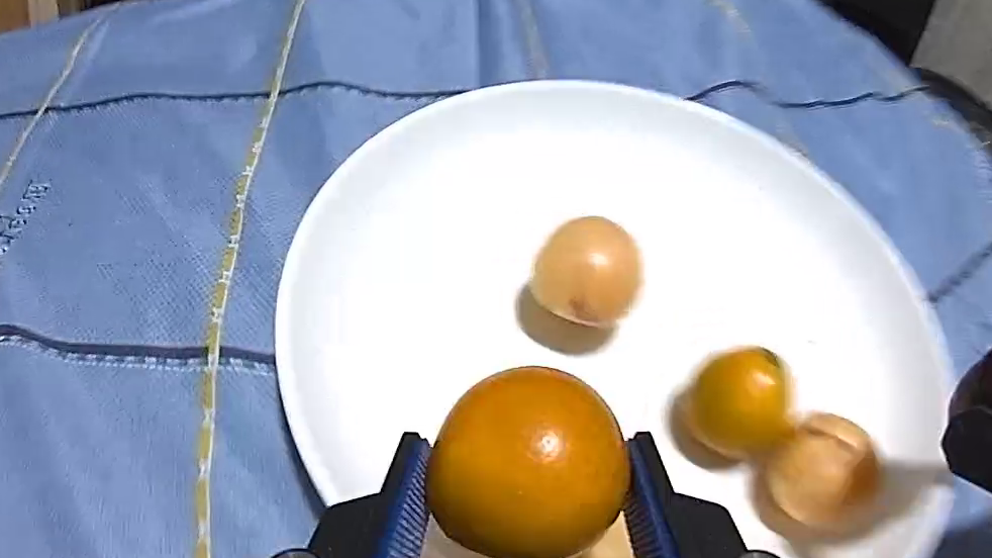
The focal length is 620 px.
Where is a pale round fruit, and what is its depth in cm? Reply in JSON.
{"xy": [588, 271], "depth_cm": 20.3}
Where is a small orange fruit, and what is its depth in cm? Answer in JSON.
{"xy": [740, 399], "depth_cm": 18.8}
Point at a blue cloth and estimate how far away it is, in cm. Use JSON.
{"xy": [79, 198], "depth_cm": 24.3}
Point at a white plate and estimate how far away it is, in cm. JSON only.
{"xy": [432, 198], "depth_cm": 24.8}
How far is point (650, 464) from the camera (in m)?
0.108
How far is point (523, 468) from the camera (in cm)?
10.2
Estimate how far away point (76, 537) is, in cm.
15.7
